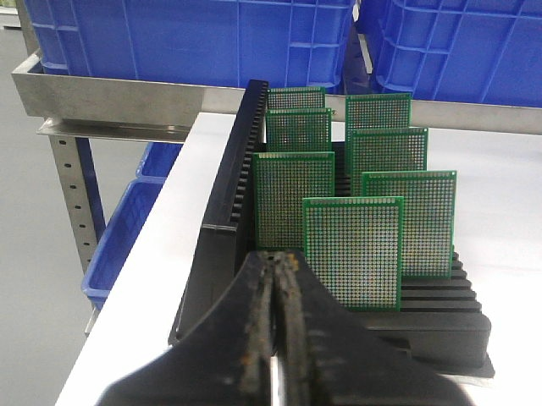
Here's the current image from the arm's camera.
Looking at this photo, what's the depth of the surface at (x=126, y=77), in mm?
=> 577 millimeters
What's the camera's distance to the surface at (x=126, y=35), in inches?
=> 21.1 inches
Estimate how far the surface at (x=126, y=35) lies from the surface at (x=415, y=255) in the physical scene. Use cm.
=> 44.7 centimeters
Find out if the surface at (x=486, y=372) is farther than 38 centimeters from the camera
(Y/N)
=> N
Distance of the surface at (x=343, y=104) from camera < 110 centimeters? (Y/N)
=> Y
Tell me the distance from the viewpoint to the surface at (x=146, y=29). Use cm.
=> 52.9 centimeters
